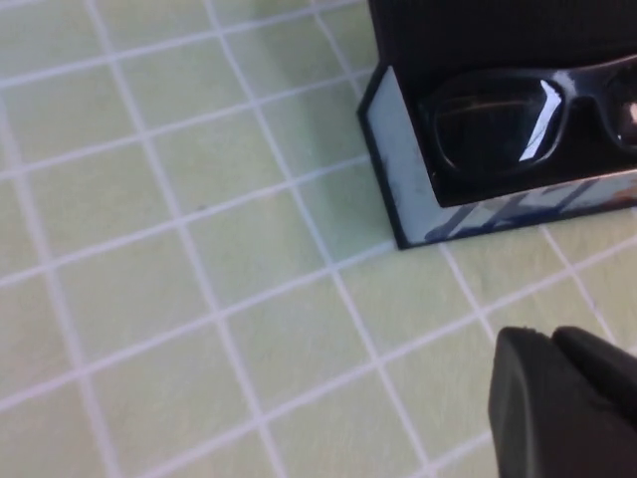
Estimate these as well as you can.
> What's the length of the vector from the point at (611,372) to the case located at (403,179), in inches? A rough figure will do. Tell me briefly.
~6 in
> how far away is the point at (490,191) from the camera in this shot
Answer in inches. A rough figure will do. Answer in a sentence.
I'd estimate 9 in.
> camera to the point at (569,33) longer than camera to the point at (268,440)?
Yes
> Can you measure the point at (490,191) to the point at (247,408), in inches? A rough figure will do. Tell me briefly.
~5 in
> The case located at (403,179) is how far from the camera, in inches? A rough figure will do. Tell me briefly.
Estimated at 10 in.
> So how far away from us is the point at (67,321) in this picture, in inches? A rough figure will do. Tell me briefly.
Looks like 9 in.
